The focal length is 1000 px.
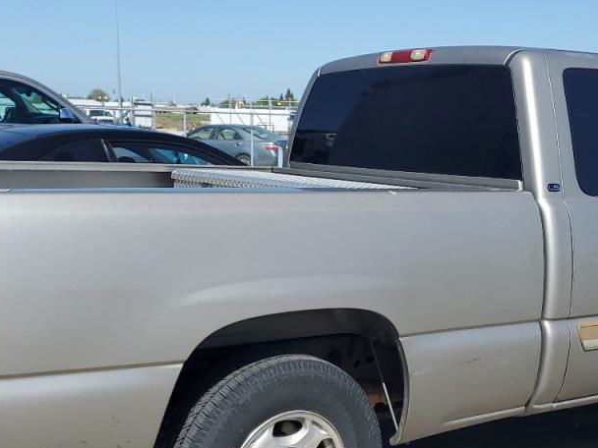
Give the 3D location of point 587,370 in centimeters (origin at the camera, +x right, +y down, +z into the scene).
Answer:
(120, 61, 403)

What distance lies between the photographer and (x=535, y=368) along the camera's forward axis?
12.7 ft

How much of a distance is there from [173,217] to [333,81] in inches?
93.6

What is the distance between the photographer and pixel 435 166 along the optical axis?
4398mm

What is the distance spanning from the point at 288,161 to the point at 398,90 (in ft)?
3.14

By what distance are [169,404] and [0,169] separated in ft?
6.54

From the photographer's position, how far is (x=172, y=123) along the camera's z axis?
1826 inches

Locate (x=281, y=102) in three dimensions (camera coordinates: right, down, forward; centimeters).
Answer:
(-96, -710, 5950)

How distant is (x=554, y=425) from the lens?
209 inches

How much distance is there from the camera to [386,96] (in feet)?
15.8

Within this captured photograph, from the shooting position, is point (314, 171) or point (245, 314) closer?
point (245, 314)

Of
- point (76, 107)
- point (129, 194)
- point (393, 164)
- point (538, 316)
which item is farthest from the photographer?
point (76, 107)

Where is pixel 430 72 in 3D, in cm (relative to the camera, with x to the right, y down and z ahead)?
(60, -68, 454)

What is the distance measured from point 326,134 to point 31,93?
5.72 meters

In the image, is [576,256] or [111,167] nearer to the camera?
[576,256]

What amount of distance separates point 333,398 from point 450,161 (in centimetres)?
138

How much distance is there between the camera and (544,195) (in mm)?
3892

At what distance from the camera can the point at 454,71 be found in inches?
173

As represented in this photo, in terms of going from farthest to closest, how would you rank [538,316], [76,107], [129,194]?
[76,107]
[538,316]
[129,194]

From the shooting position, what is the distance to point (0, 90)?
10078 mm

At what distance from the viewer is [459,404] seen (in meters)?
3.73

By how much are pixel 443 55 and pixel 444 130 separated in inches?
14.1

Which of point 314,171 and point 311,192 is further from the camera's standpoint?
point 314,171
